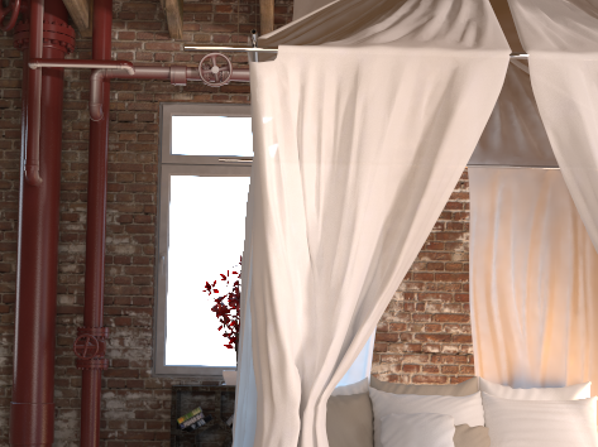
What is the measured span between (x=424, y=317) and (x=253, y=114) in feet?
12.2

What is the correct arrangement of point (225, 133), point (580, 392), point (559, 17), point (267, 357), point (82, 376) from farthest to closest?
1. point (225, 133)
2. point (82, 376)
3. point (580, 392)
4. point (559, 17)
5. point (267, 357)

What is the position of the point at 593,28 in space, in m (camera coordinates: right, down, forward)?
(1.06, -0.70, 4.09)

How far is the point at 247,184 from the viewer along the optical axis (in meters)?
7.37

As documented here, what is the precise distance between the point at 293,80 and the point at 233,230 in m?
3.63

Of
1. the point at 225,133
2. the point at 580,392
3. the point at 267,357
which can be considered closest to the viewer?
the point at 267,357

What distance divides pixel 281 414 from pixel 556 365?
267 centimetres

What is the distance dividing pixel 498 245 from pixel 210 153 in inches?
88.7

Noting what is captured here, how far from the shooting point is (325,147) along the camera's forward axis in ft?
12.4

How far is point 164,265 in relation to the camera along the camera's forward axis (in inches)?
287

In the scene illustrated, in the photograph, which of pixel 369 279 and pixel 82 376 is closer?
pixel 369 279

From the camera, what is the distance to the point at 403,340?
7.18 metres

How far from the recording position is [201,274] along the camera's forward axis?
7.30 m

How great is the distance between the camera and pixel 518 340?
5.88 meters

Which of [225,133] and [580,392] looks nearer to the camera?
[580,392]

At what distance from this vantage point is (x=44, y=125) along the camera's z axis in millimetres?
6987

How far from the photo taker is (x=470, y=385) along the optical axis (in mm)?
5863

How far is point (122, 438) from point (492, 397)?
8.42ft

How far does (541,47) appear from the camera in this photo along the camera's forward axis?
3.81m

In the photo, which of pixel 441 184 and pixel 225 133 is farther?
pixel 225 133

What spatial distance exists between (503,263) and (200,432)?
2.18m

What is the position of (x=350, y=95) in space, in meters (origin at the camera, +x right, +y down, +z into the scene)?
(0.17, -0.43, 3.77)

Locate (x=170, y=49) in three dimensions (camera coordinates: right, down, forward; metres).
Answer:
(-0.84, -1.12, 7.37)
